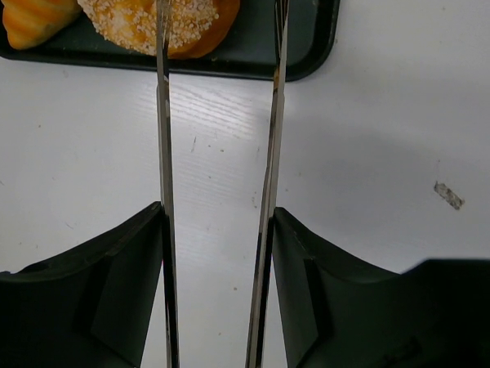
Moving the striped roll at (x=34, y=4) only sideways to close the gap with the bread at (x=201, y=8), does it go right or left? right
If a crop box centered on the bread at (x=201, y=8) were slid until it was centered on the striped roll at (x=34, y=4), would it slide right or left? left
